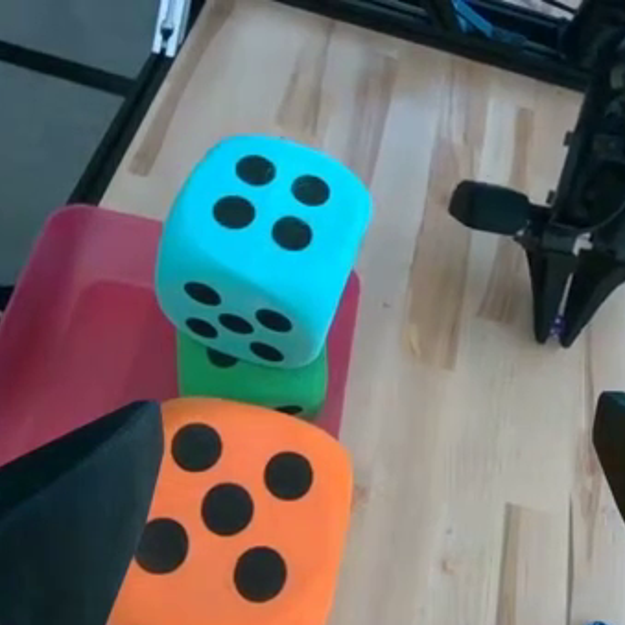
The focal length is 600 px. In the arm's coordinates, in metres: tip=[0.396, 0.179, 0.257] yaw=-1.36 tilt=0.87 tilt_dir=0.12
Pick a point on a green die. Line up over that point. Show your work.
Green die: pixel (288, 389)
Going straight down, the gripper lands at: (333, 536)
Gap right in the picture ≈ -0.015 m
Gap up in the picture ≈ 0.086 m
Picture right, in the arm's axes = (cos(yaw), sin(yaw)) = (cos(-1.36), sin(-1.36)) = (0.209, -0.978)
Picture up, in the arm's axes = (-sin(yaw), cos(yaw)) = (0.978, 0.209)
Move = gap right × picture right + gap up × picture up = -0.015 × (0.209, -0.978) + 0.086 × (0.978, 0.209) = (0.081, 0.033) m
Target = tip + move = (0.396, 0.179) + (0.081, 0.033) = (0.477, 0.212) m
Distance to move = √(0.081² + 0.033²) = 0.087 m
Already lined up (within 0.02 m)? 0.087 ≥ 0.02, so no
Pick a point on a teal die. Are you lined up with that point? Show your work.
Teal die: pixel (271, 211)
Going straight down, the gripper lands at: (333, 536)
Gap right in the picture ≈ -0.028 m
Gap up in the picture ≈ 0.129 m
Picture right, in the arm's axes = (cos(yaw), sin(yaw)) = (cos(-1.36), sin(-1.36)) = (0.209, -0.978)
Picture up, in the arm's axes = (-sin(yaw), cos(yaw)) = (0.978, 0.209)
Move = gap right × picture right + gap up × picture up = -0.028 × (0.209, -0.978) + 0.129 × (0.978, 0.209) = (0.120, 0.054) m
Target = tip + move = (0.396, 0.179) + (0.120, 0.054) = (0.516, 0.233) m
Distance to move = √(0.120² + 0.054²) = 0.132 m
Lined up (within 0.02 m)? 0.132 ≥ 0.02, so no
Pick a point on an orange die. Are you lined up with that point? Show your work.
Orange die: pixel (225, 592)
Going straight down, the gripper lands at: (333, 536)
Gap right in the picture ≈ -0.034 m
Gap up in the picture ≈ -0.018 m
Picture right, in the arm's axes = (cos(yaw), sin(yaw)) = (cos(-1.36), sin(-1.36)) = (0.209, -0.978)
Picture up, in the arm's axes = (-sin(yaw), cos(yaw)) = (0.978, 0.209)
Move = gap right × picture right + gap up × picture up = -0.034 × (0.209, -0.978) + (-0.018) × (0.978, 0.209) = (-0.025, 0.029) m
Target = tip + move = (0.396, 0.179) + (-0.025, 0.029) = (0.371, 0.208) m
Distance to move = √((-0.025)² + 0.029²) = 0.038 m
Lined up (within 0.02 m)? 0.038 ≥ 0.02, so no
